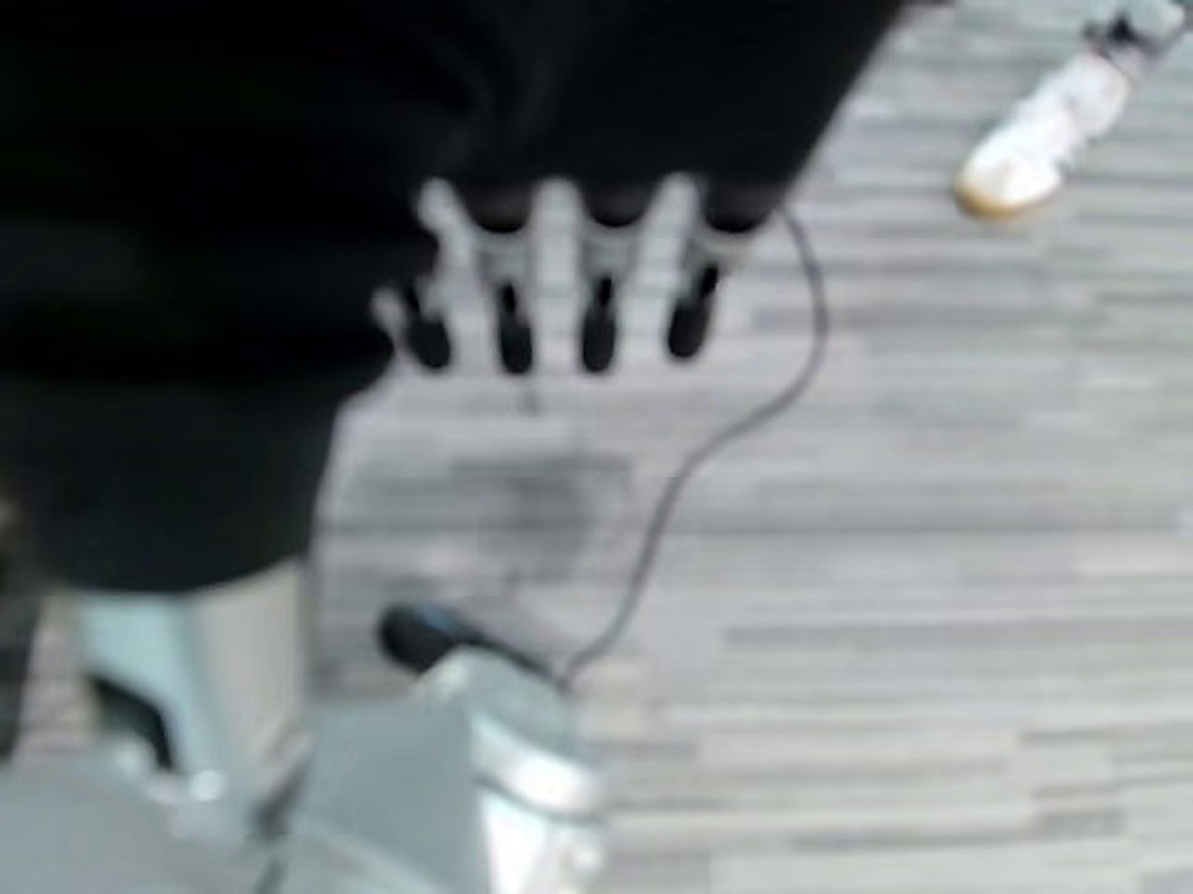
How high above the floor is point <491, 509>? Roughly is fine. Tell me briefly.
Its height is 0cm.

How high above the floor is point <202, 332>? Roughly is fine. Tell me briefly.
Its height is 59cm.

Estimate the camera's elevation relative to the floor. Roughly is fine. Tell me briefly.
The camera is at 65cm.

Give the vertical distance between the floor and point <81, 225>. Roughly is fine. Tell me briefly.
It's 60cm up.

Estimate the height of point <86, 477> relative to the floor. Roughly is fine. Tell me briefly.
It's 58cm up.

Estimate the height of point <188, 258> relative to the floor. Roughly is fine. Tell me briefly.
Its height is 59cm.

